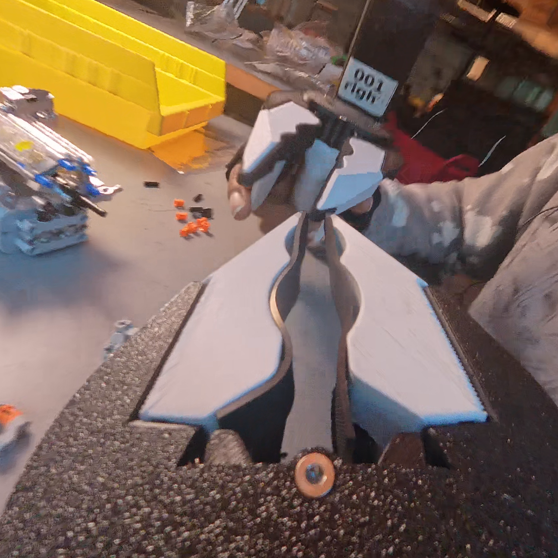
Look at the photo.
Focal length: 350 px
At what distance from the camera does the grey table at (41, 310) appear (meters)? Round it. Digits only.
0.22
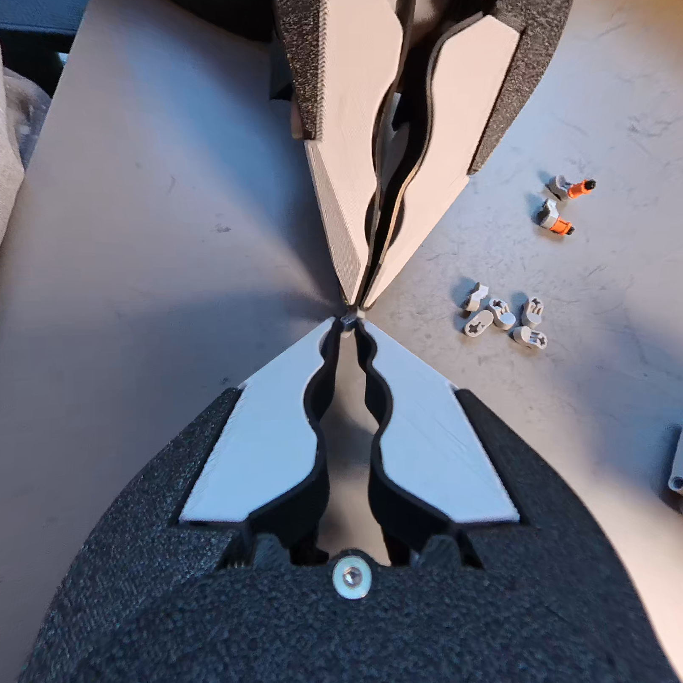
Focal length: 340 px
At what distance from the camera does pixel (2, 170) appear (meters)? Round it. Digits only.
0.15
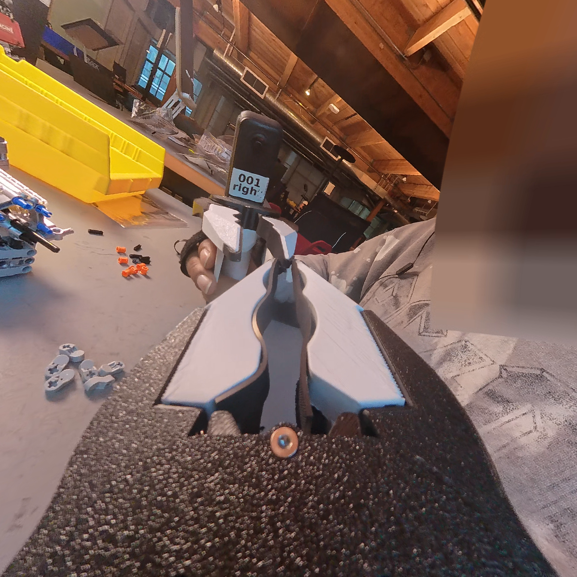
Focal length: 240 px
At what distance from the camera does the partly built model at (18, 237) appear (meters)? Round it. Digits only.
0.18
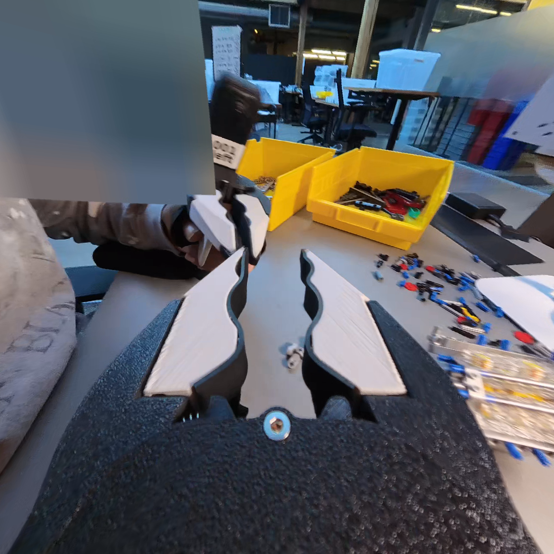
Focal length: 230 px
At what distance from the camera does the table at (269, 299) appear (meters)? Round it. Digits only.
0.30
